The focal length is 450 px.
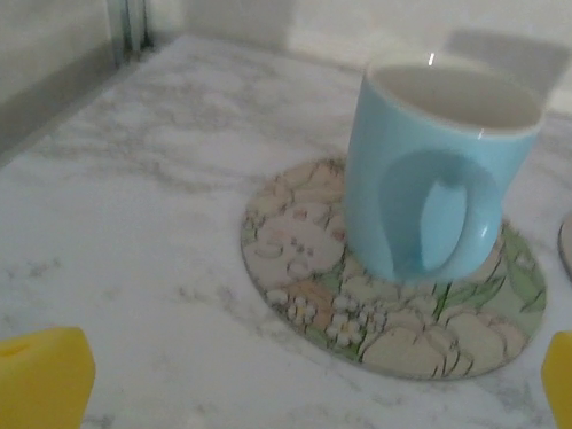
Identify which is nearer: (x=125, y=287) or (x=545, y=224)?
(x=125, y=287)

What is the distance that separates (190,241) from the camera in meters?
0.26

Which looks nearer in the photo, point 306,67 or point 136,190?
point 136,190

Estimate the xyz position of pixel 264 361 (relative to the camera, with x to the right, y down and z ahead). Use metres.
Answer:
(-0.010, 0.066, 0.203)

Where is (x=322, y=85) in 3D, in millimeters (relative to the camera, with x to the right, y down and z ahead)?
(36, -124, 431)

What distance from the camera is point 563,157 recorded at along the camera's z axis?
0.38 meters

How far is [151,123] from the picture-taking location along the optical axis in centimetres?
34.5

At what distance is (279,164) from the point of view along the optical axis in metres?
0.32

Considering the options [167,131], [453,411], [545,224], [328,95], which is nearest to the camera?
[453,411]

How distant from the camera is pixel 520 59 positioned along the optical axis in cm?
42.6

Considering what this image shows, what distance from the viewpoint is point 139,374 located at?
0.633 feet

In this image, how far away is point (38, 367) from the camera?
82 millimetres

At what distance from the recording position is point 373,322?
223 mm

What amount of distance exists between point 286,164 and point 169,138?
0.09 metres

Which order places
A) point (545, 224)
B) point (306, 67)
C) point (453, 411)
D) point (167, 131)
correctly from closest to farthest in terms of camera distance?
point (453, 411) < point (545, 224) < point (167, 131) < point (306, 67)

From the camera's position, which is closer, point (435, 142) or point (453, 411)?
point (435, 142)

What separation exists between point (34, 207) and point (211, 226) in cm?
10.0

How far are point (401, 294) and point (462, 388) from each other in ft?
0.18

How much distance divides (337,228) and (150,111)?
18.3 centimetres

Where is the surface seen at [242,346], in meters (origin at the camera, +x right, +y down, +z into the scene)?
(-0.020, 0.061, 0.208)

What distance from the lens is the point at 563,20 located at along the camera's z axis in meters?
0.40

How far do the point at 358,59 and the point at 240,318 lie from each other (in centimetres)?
34.3

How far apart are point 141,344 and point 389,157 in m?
0.14
